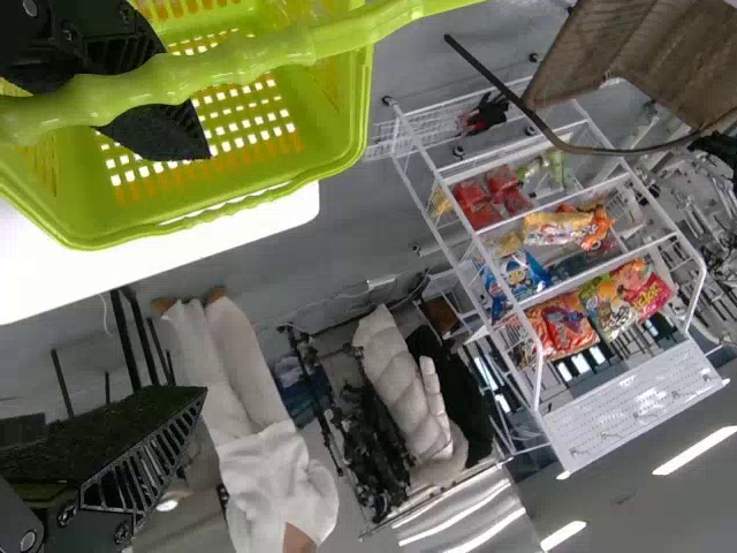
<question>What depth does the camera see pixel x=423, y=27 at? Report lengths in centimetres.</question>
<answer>152.3 centimetres</answer>
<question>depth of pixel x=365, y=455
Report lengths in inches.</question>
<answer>120.8 inches</answer>
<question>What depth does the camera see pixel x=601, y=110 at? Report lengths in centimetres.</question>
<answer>257.6 centimetres</answer>
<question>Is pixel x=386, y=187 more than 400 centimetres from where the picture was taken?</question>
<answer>nope</answer>
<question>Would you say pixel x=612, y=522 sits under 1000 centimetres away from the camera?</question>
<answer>yep</answer>
